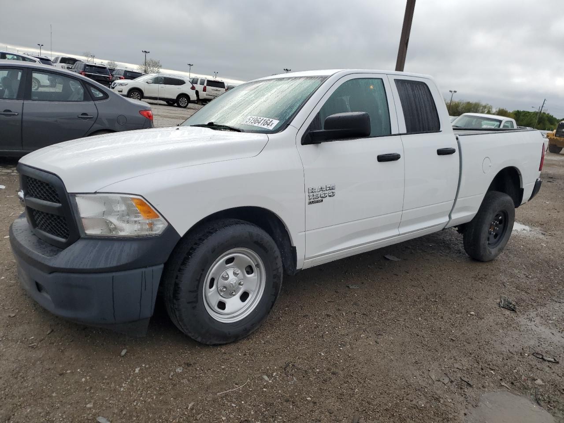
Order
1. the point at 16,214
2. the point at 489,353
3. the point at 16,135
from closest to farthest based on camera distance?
1. the point at 489,353
2. the point at 16,214
3. the point at 16,135

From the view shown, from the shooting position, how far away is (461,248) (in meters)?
5.55

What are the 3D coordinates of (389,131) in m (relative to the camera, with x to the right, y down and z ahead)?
(0.92, -0.68, 3.71)

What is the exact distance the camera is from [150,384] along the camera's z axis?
98.7 inches

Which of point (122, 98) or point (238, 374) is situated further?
point (122, 98)

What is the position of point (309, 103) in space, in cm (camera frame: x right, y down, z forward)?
(21, -80, 320)

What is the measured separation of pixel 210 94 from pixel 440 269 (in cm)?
2972

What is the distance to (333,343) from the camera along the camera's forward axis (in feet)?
10.1

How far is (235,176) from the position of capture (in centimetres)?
271

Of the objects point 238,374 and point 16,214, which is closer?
point 238,374

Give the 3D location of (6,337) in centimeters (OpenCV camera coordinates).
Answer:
(-177, 81, 280)

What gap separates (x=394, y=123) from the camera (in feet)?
12.3

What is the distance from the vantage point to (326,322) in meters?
3.36

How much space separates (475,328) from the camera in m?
3.49

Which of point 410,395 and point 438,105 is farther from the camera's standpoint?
point 438,105

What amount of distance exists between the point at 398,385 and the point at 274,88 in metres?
2.46

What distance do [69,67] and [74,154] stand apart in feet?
107

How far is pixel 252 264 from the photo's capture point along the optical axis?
296 cm

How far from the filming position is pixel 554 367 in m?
3.05

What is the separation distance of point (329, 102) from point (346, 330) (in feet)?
5.70

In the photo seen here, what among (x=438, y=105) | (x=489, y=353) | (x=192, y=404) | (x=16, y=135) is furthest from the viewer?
(x=16, y=135)

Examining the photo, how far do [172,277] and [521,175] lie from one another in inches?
167

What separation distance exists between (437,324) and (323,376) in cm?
128
